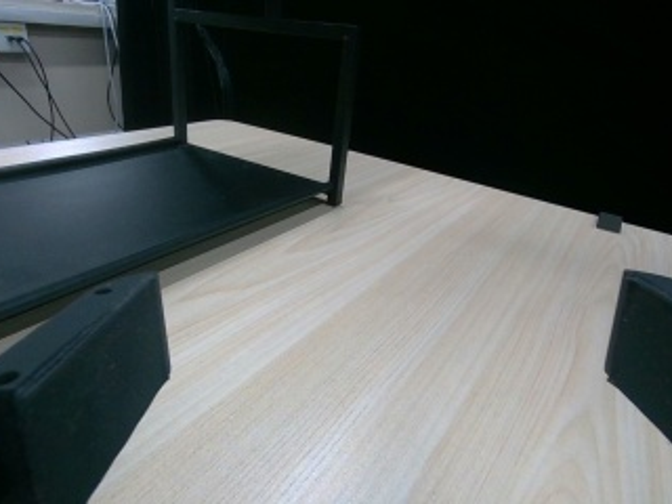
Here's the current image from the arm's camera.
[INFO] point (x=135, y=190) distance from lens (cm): 34
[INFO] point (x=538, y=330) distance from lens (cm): 23
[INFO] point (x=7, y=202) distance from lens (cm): 30
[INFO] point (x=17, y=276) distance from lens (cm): 23
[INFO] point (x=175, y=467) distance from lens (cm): 15
